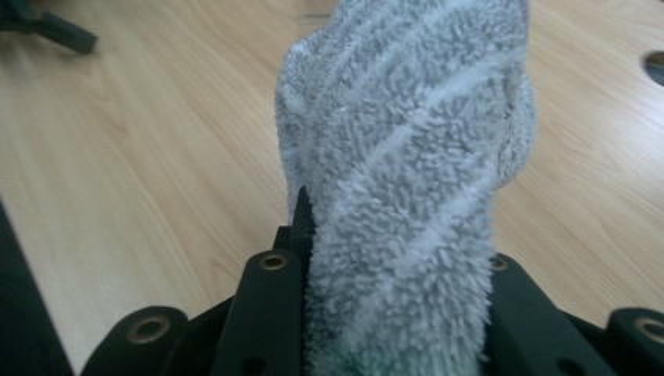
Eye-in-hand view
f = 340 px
the point at (270, 243) or the point at (245, 60) nearer camera: The point at (270, 243).
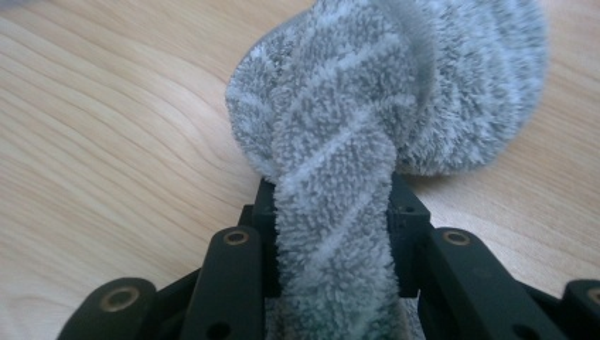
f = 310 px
the point at (84, 17) or the point at (503, 40) nearer camera: The point at (503, 40).
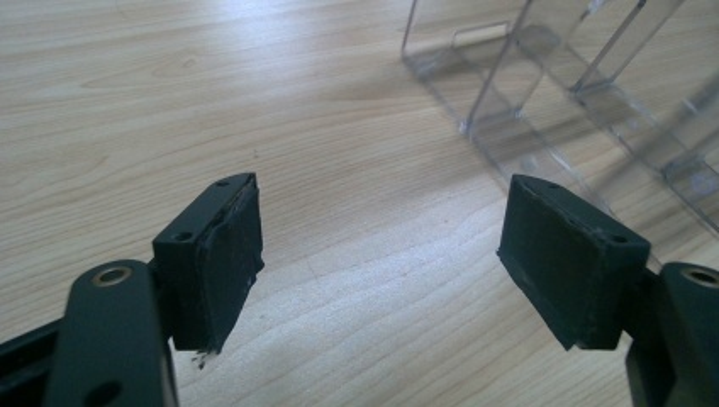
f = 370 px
the point at (377, 99) or the point at (545, 362) nearer camera: The point at (545, 362).
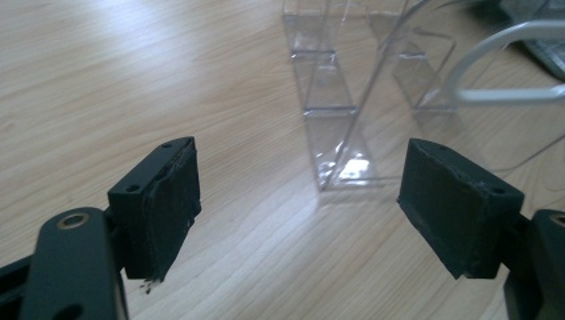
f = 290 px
the point at (361, 298) or the point at (439, 190) nearer camera: The point at (439, 190).
